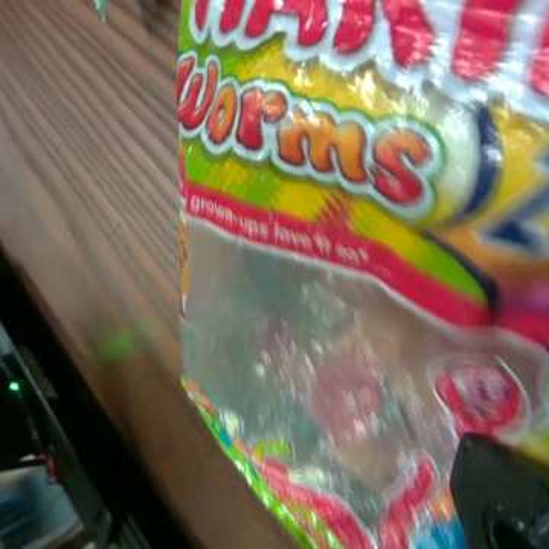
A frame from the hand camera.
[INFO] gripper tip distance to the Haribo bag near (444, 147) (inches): 3
